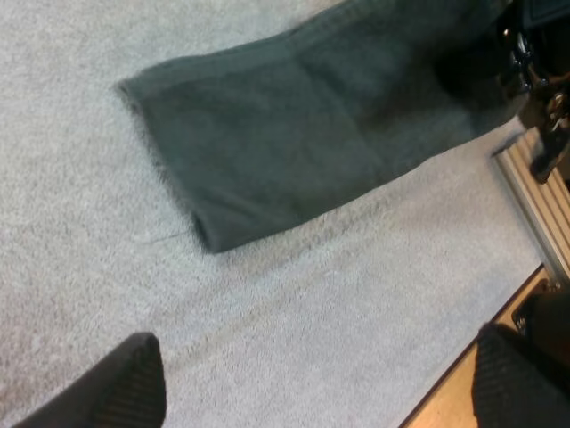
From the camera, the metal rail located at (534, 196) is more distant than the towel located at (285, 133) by 15.0 cm.
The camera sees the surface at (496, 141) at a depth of 56.3 cm.
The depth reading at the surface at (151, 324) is 31.6 cm.
